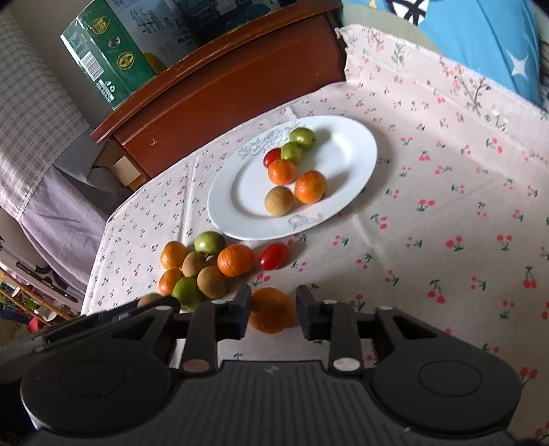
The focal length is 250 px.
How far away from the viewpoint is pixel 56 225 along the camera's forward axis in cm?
52.0

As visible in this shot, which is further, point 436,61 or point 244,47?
point 244,47

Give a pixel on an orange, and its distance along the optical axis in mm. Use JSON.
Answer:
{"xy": [271, 310], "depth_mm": 138}

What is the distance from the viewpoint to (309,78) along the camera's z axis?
0.379 meters

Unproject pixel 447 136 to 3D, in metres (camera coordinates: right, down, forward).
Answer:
(0.188, -0.100, 0.211)

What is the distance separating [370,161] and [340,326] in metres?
0.193

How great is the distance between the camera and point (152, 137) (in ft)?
1.361

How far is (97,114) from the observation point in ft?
2.171

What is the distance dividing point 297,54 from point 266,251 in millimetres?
336

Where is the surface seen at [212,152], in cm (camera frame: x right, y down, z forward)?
(-10.2, -13.6, 42.4)

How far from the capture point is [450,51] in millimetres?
137

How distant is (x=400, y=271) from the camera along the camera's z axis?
164mm

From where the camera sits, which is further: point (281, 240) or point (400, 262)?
point (281, 240)

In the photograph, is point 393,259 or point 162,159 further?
point 162,159

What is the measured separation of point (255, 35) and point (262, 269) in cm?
33.9

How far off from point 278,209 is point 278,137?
150 mm

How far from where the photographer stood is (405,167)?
220 mm

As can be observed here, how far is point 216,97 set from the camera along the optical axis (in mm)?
385
